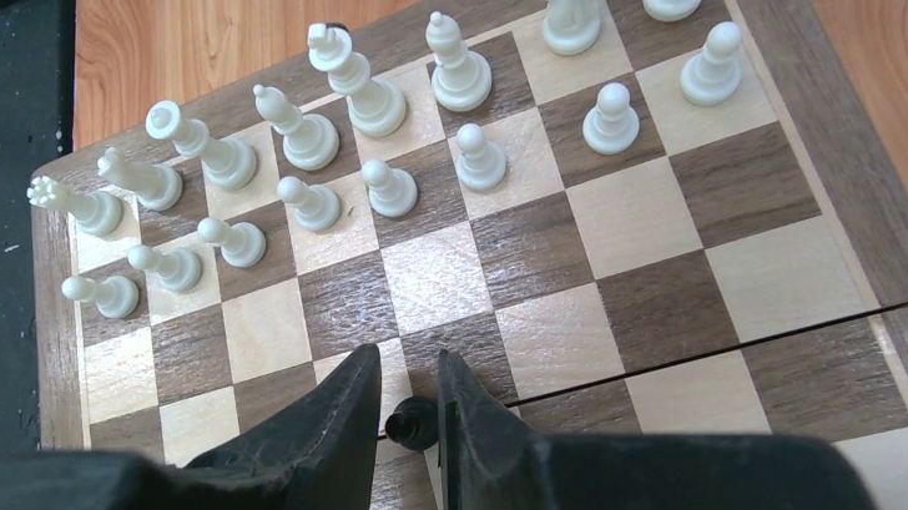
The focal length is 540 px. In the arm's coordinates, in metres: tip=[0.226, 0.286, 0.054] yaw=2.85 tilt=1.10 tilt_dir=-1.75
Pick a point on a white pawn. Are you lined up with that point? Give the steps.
White pawn: pixel (711, 75)
Spot straight below the gripper: (422, 365)
Error right in the image ≈ 0.088 m
Error up in the image ≈ 0.079 m
Image right, in the arm's axes = (cos(yaw), sin(yaw)) = (cos(2.85), sin(2.85)) = (-0.958, 0.287)
Image up, in the arm's axes = (-sin(yaw), cos(yaw)) = (-0.287, -0.958)
Move = error right · image right + error up · image up = 0.088 · (-0.958, 0.287) + 0.079 · (-0.287, -0.958) = (-0.107, -0.050) m
Goal = tip + move = (0.226, 0.286) + (-0.107, -0.050) = (0.119, 0.236) m
Distance to move = √((-0.107)² + (-0.050)²) = 0.118 m
Lined up (within 0.02 m)? 0.118 ≥ 0.02, so no
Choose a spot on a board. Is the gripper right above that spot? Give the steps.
Board: pixel (851, 383)
Spot straight below the gripper: (422, 365)
Error right in the image ≈ 0.113 m
Error up in the image ≈ -0.008 m
Image right, in the arm's axes = (cos(yaw), sin(yaw)) = (cos(2.85), sin(2.85)) = (-0.958, 0.287)
Image up, in the arm's axes = (-sin(yaw), cos(yaw)) = (-0.287, -0.958)
Move = error right · image right + error up · image up = 0.113 · (-0.958, 0.287) + (-0.008) · (-0.287, -0.958) = (-0.106, 0.040) m
Goal = tip + move = (0.226, 0.286) + (-0.106, 0.040) = (0.120, 0.326) m
Distance to move = √((-0.106)² + 0.040²) = 0.113 m
Lined up (within 0.02 m)? 0.113 ≥ 0.02, so no
